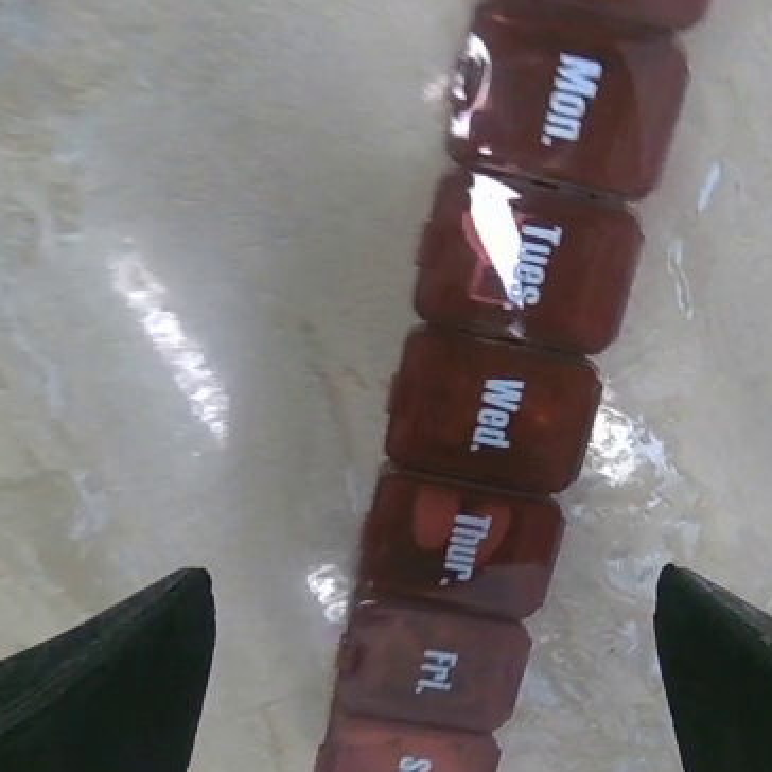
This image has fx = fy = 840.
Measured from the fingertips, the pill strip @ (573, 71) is 3.6 inches away.
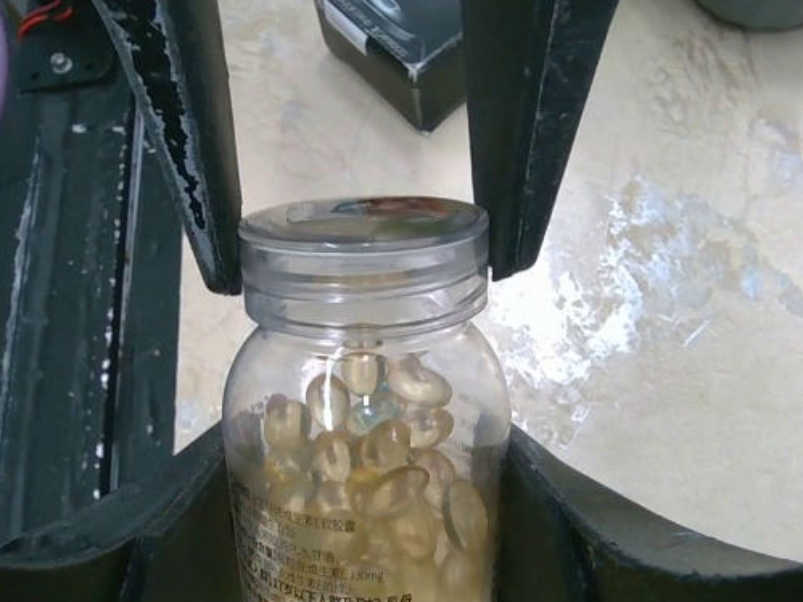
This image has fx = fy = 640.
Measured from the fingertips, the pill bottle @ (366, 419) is 2.3 inches away.
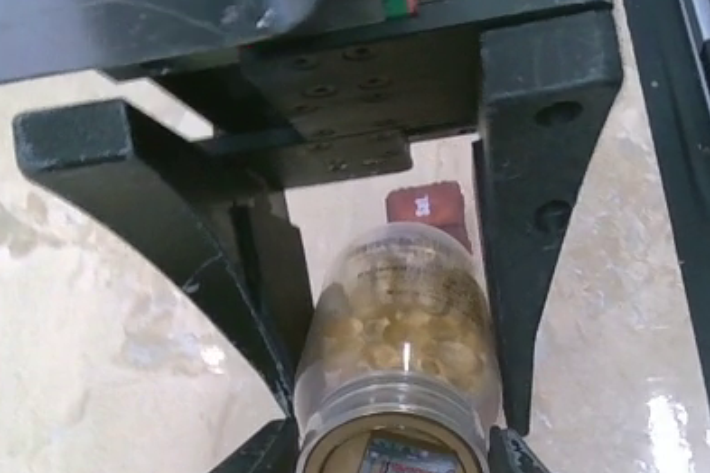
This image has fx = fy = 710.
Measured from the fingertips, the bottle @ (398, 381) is 0.6 inches away.
